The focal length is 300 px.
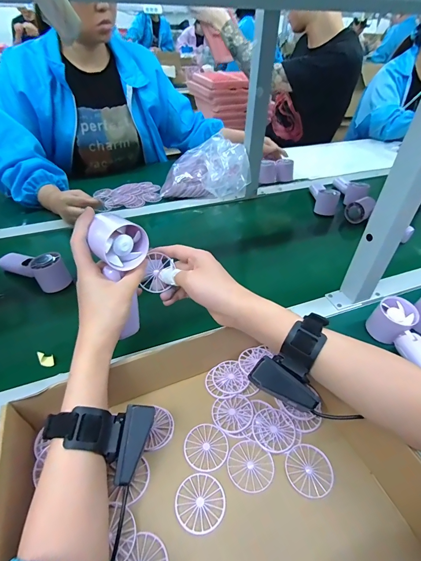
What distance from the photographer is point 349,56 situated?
988 millimetres

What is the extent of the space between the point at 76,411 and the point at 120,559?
0.14 m

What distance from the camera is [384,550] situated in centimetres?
28.0

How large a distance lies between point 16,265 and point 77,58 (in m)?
0.60

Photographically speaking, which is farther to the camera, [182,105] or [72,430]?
[182,105]

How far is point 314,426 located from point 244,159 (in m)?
0.64

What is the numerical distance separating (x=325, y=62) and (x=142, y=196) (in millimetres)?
785

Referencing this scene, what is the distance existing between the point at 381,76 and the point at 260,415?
153.0 cm

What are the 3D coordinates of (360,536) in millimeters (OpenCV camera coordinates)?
(146, 251, 291)

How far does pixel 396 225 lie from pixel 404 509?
34.7 cm

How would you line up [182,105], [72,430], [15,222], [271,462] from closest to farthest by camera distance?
[72,430] → [271,462] → [15,222] → [182,105]

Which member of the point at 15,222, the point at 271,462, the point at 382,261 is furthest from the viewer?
the point at 15,222

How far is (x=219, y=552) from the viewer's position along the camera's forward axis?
276mm

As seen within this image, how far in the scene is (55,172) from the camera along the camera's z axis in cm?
78.5

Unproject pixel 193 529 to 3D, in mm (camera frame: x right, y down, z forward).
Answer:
(-16, 241, 288)

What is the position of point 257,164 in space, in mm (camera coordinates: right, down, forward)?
(122, -303, 775)

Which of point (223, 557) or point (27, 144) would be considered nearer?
point (223, 557)

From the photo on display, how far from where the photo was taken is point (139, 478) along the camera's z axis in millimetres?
317

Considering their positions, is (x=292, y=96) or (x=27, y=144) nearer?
(x=27, y=144)

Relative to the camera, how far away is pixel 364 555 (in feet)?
0.92

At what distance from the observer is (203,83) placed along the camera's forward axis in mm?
1543

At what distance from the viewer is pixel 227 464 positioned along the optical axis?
33.0 cm

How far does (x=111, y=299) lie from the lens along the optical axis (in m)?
0.32
